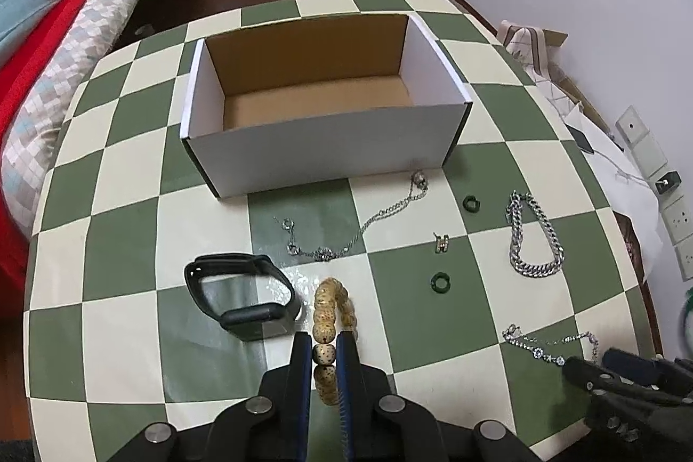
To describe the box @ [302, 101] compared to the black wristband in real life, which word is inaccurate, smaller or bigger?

smaller

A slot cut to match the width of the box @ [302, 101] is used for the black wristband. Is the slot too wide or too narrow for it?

too wide

